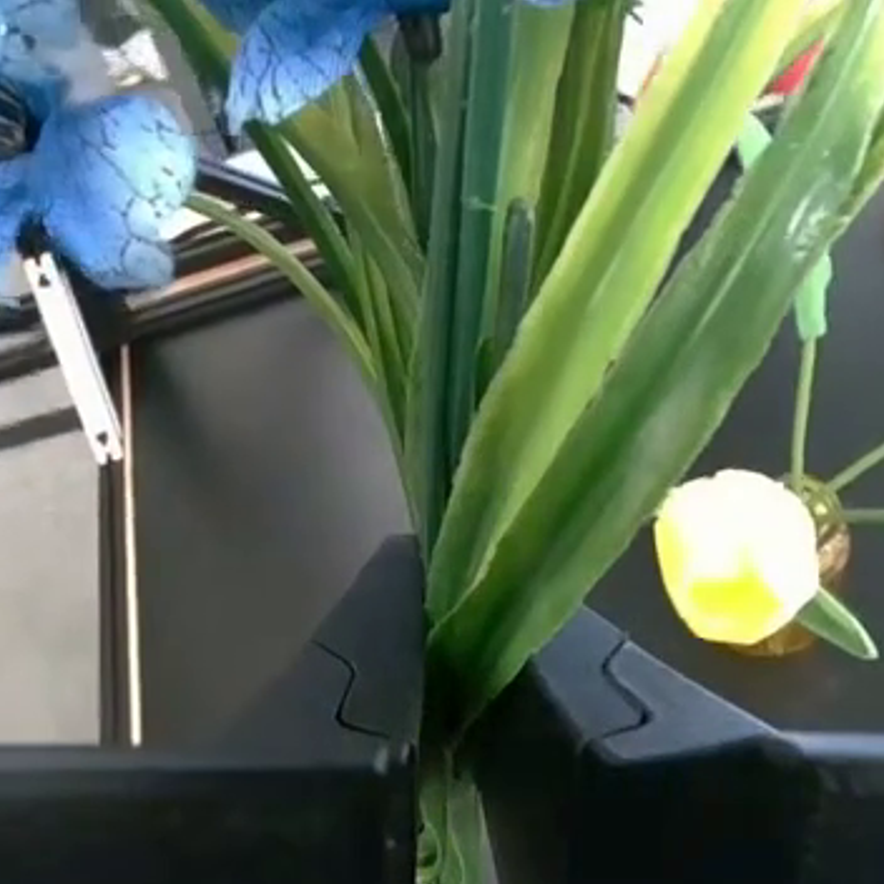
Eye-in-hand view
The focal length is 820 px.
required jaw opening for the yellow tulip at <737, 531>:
3.3 cm
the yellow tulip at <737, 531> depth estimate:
16.7 cm
